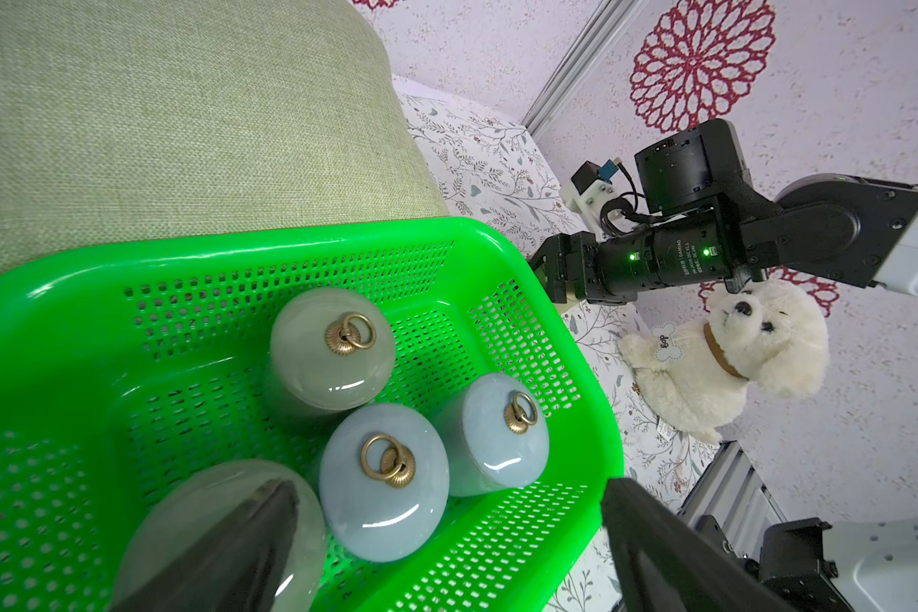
Splitting the image down the middle and listing items per half, on which half's list, left or right, does the green basket at (x=311, y=236) not appear?
Options: right | left
=> right
To widen the gap between the pale green canister at (x=168, y=508) and the blue-grey canister at (x=384, y=514) by nudging only the blue-grey canister at (x=384, y=514), which side of the blue-grey canister at (x=384, y=514) do you touch, right or left, in the camera's view?
Options: right | left
=> left
A speaker who always confuses left and right asks for 'the left one' of the pale green canister at (x=168, y=508) and the blue-grey canister at (x=384, y=514) in this picture. Which do they actually want, the blue-grey canister at (x=384, y=514) or the pale green canister at (x=168, y=508)?
Options: the pale green canister | the blue-grey canister
=> the blue-grey canister
